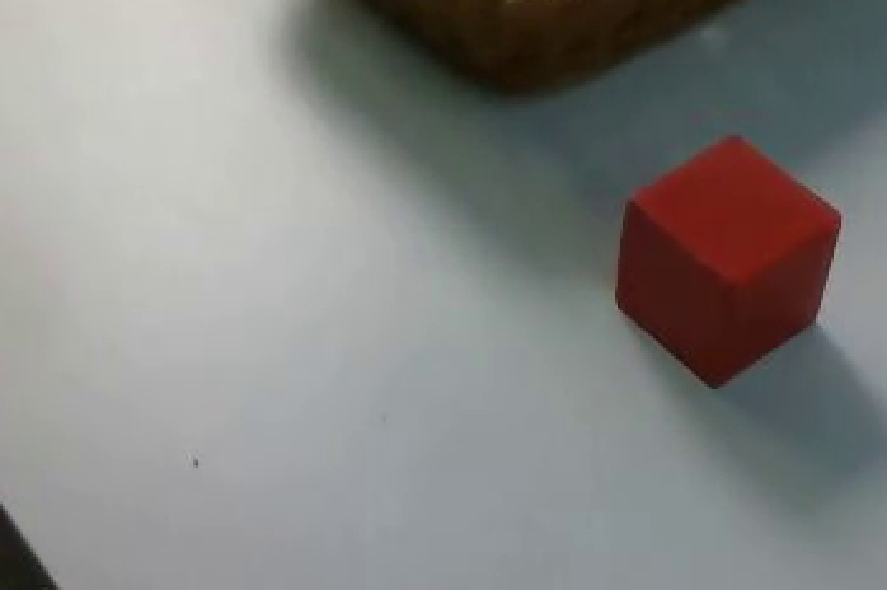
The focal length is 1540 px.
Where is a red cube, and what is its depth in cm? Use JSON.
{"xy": [728, 247], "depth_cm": 46.8}
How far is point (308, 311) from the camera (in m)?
0.517
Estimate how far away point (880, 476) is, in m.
0.473
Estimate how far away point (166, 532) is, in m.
0.457
